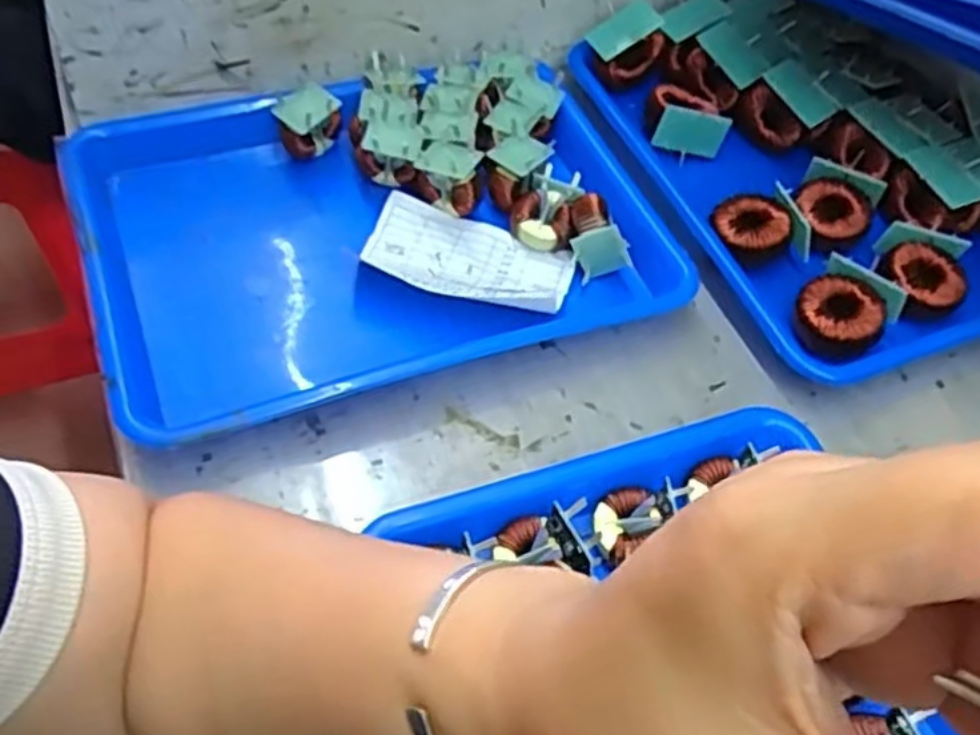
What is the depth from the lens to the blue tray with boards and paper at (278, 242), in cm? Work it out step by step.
Edges: (100, 366), (680, 245)
Physical size parallel to the image plane ≈ 36.3 cm
Size in the image = √((680 - 100)² + (366 - 245)²) = 592 px
Focal length ≈ 860 px
Depth = focal length · physical size / size in the image = 860 · 36.3 / 592 = 52.7 cm
